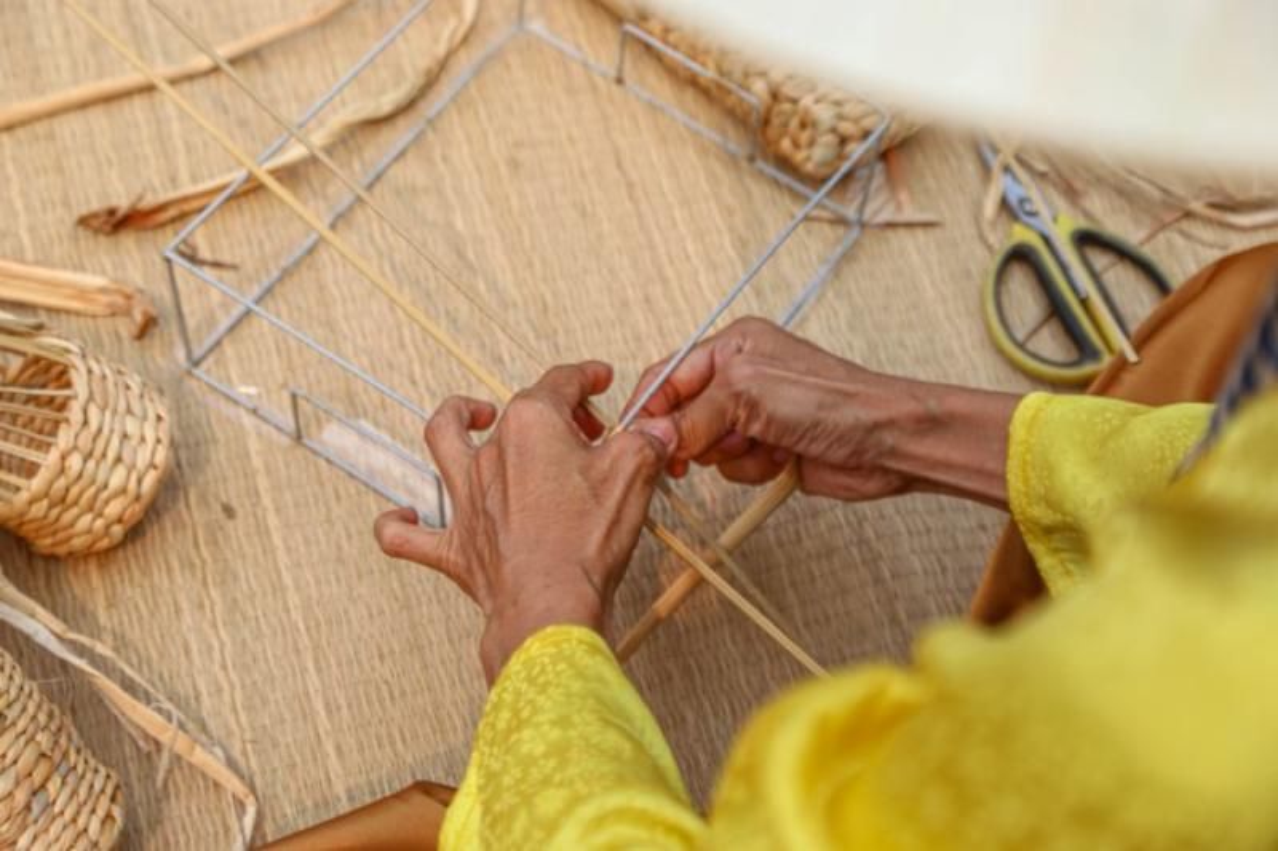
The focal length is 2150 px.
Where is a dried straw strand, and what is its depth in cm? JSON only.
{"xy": [724, 545], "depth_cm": 110.3}
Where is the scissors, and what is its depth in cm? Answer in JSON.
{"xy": [1063, 286], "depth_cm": 126.0}
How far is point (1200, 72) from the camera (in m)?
0.543
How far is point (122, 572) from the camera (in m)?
1.122
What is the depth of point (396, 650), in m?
1.127
